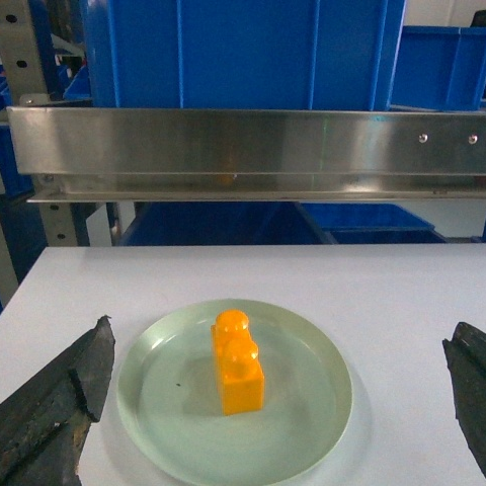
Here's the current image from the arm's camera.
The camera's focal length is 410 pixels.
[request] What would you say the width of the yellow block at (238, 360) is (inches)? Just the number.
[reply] 1.3
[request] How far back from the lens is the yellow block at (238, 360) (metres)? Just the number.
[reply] 0.283
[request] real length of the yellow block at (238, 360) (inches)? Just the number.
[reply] 3.0
